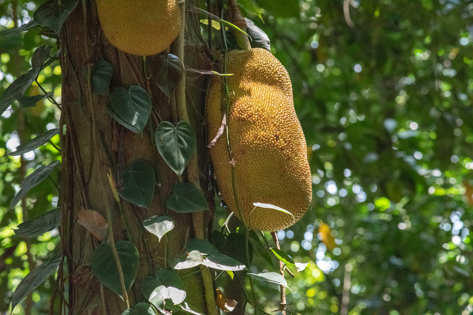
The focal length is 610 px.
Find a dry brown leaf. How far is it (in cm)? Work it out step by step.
Pixel: (93, 223)
Edge pixels: (80, 209), (106, 235)
Size in the image = sqrt((106 - 80)**2 + (235 - 209)**2) = 37 px
Physical size ~ 8.9 cm
Distance = focal length * physical size / size in the image = 610 * 8.9 / 37 = 146.7 cm
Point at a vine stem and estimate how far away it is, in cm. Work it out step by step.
Pixel: (116, 256)
Edge pixels: (106, 207), (127, 307)
Size in the image = sqrt((127 - 106)**2 + (307 - 207)**2) = 102 px
Physical size ~ 24.4 cm
Distance = focal length * physical size / size in the image = 610 * 24.4 / 102 = 145.9 cm
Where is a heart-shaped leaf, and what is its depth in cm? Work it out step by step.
Pixel: (110, 266)
Edge pixels: (112, 291), (119, 241)
Size in the image = sqrt((119 - 112)**2 + (291 - 241)**2) = 50 px
Physical size ~ 12.0 cm
Distance = focal length * physical size / size in the image = 610 * 12.0 / 50 = 146.4 cm
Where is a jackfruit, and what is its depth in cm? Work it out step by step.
Pixel: (260, 142)
Edge pixels: (245, 51), (275, 229)
Size in the image = sqrt((275 - 245)**2 + (229 - 51)**2) = 181 px
Physical size ~ 48.3 cm
Distance = focal length * physical size / size in the image = 610 * 48.3 / 181 = 162.8 cm
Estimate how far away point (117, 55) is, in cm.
155.9
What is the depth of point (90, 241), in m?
1.498
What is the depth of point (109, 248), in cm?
144.6
